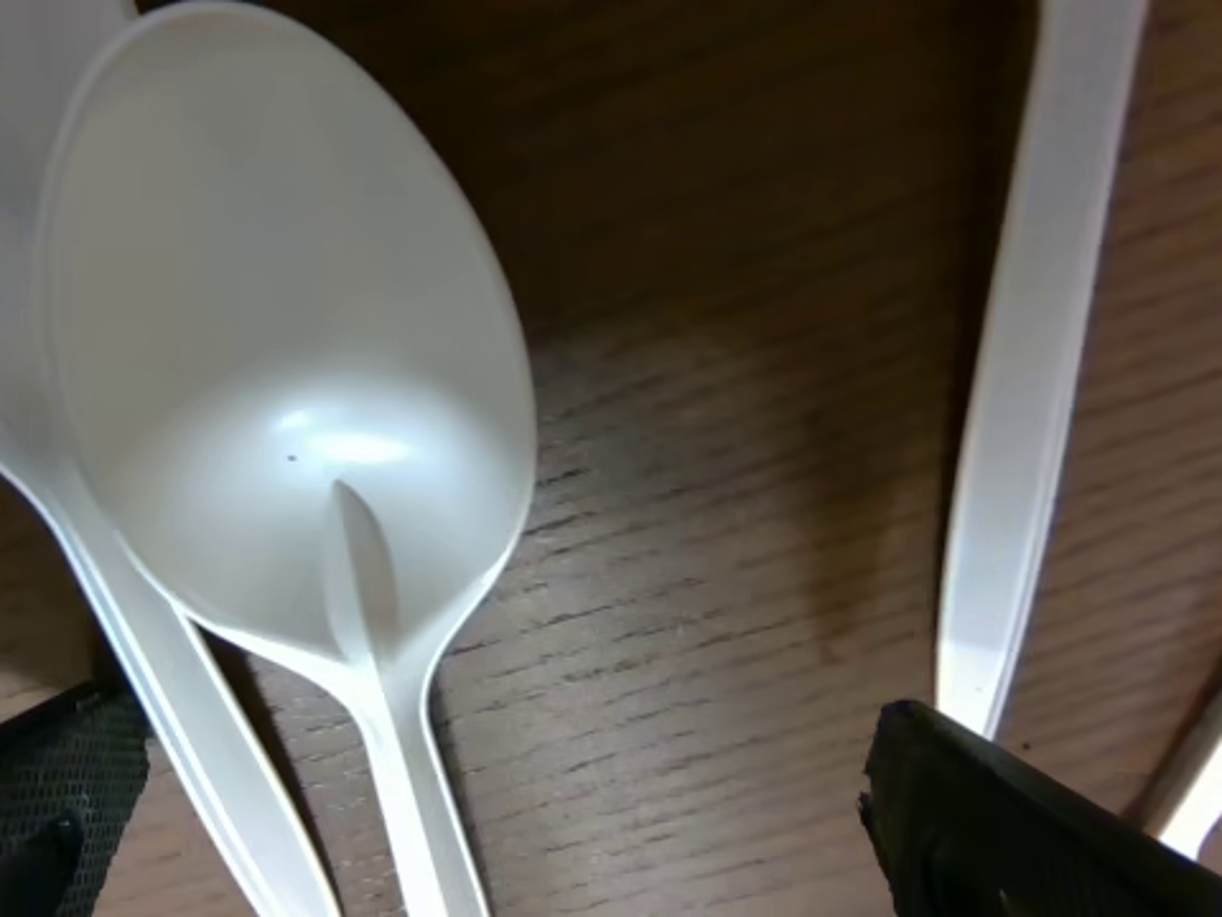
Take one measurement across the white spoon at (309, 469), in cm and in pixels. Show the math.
Real size ≈ 4.1 cm
Endpoints: (156, 581), (515, 321)
Apparent size = √((515 − 156)² + (581 − 321)²) = 443 px
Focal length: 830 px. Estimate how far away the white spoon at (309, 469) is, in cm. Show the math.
Distance from the camera = focal length × real size ÷ apparent size = 830 × 4.1 ÷ 443 = 7.7 cm
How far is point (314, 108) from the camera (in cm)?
6.4
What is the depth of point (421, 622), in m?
0.09
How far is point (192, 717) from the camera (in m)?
0.10
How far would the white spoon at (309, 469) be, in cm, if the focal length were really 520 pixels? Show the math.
Distance from the camera = focal length × real size ÷ apparent size = 520 × 4.1 ÷ 443 = 4.8 cm
